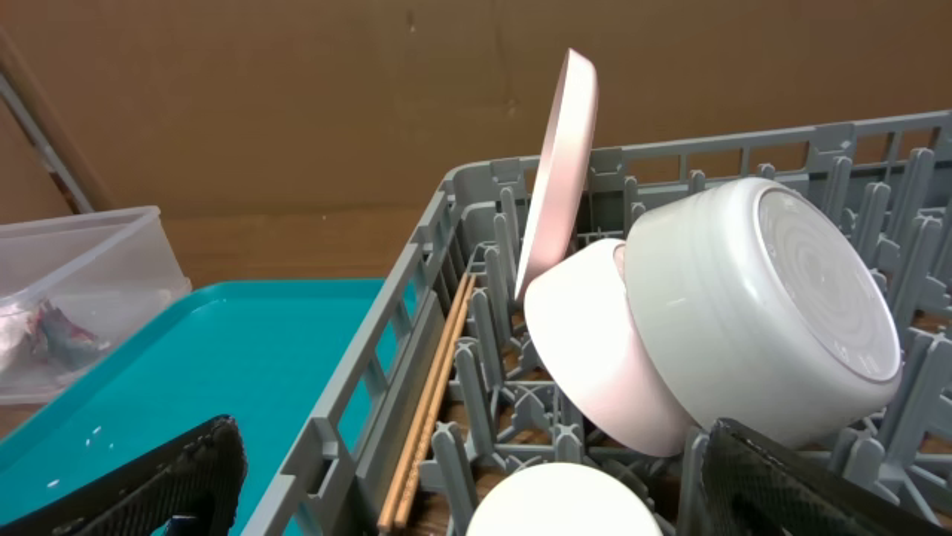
Do I correct left or right to get aligned with the grey dish rack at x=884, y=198? -> right
How deep is the grey dish rack relative to the fingertips, in the gripper's pointing direction? Give it in cm. No need to be exact. -> 27
